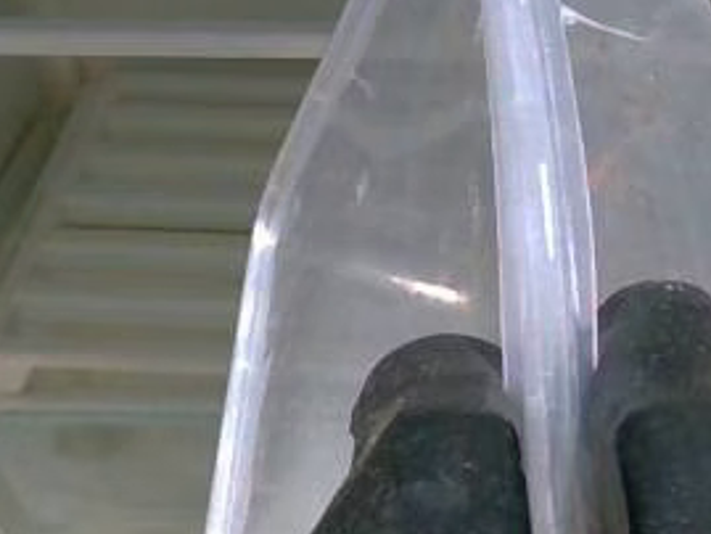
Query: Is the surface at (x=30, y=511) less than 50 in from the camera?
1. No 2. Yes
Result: 2.
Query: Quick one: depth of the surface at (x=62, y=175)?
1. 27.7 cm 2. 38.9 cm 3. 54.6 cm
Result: 3.
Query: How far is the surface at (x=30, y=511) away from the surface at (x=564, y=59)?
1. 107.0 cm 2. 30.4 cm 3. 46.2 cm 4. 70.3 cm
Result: 3.
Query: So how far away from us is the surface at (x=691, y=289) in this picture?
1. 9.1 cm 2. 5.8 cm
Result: 1.
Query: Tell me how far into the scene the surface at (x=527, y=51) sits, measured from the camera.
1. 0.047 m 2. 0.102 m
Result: 2.
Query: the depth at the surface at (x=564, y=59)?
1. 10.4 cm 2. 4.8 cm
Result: 1.
